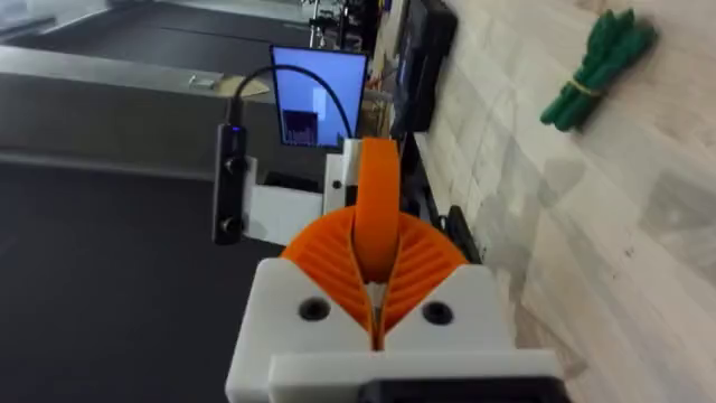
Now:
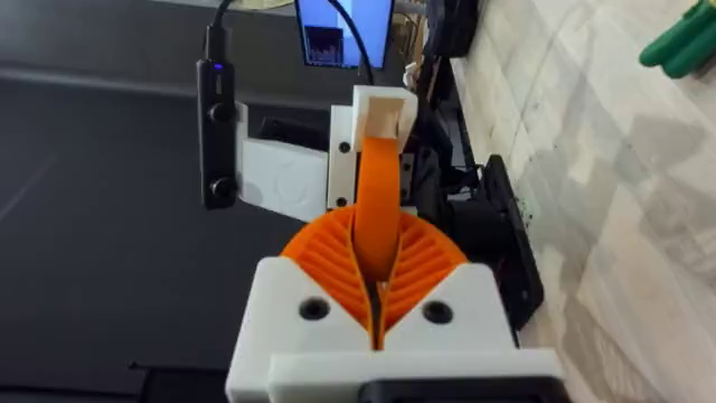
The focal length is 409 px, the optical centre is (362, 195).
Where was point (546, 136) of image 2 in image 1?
[491, 184]
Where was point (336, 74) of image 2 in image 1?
[310, 151]
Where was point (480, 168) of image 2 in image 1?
[443, 218]
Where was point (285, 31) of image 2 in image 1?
[263, 116]
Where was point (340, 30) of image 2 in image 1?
[315, 114]
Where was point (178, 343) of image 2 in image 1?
out of view
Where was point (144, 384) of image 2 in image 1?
out of view
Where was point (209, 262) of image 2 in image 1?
[176, 342]
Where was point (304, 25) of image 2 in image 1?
[283, 109]
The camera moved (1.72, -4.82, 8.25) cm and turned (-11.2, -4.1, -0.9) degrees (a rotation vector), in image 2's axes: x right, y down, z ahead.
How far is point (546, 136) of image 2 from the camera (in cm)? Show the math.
In image 1: (491, 184)
Lens distortion: small
Corrected for the turn = (491, 184) rotated by (11.2, 4.1, 0.9) degrees = (529, 104)
Disparity in y = 104 - 136 = -32 px
Pixels from centre = 104 - 195 = -91 px
Depth = (focal length × move down - pixels from centre × move ahead) / disparity = (409 × (-4.82) - (-91) × 8.25) / (-32) = (-1971.38 - (-750.75)) / (-32) = -1220.63 / (-32) = 38.1 cm
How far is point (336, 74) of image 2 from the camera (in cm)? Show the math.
In image 1: (310, 151)
Lens distortion: small
Corrected for the turn = (310, 151) rotated by (11.2, 4.1, 0.9) degrees = (339, 67)
Disparity in y = 67 - 74 = -7 px, too small to triangulate
Depth by eye ≈ 371.8 cm
